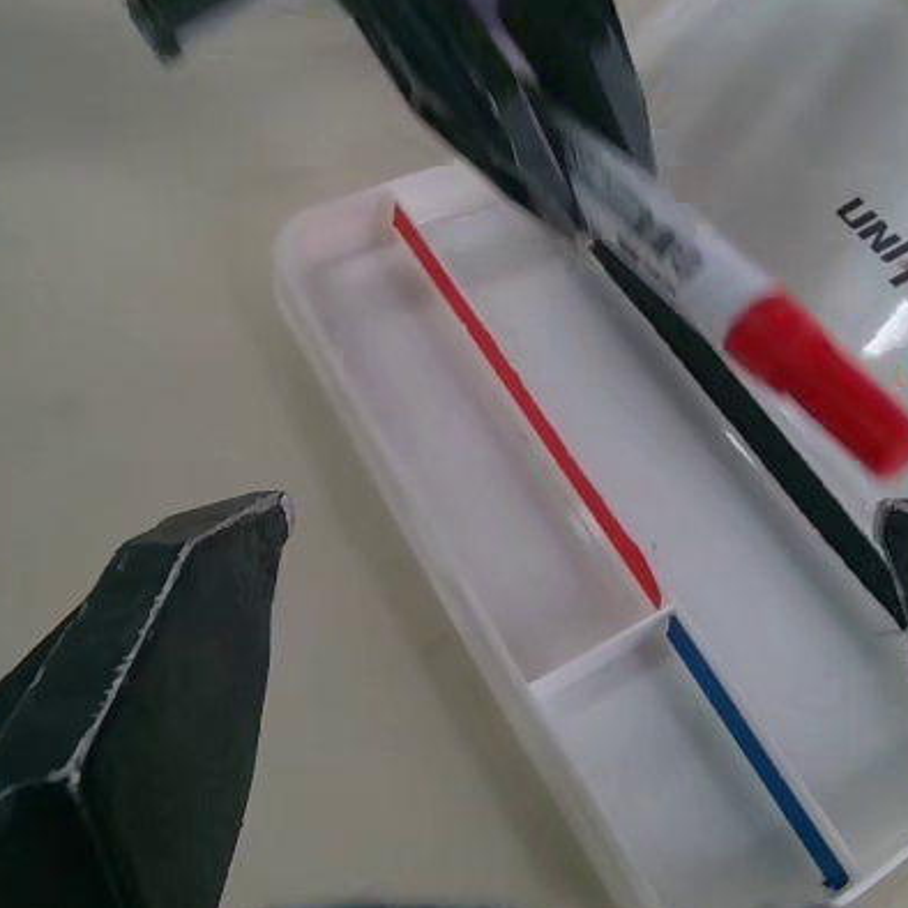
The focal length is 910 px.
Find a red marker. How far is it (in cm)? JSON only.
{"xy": [729, 298], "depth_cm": 14.3}
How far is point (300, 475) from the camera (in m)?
0.21
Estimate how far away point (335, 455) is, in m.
0.22
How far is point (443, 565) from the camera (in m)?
0.20
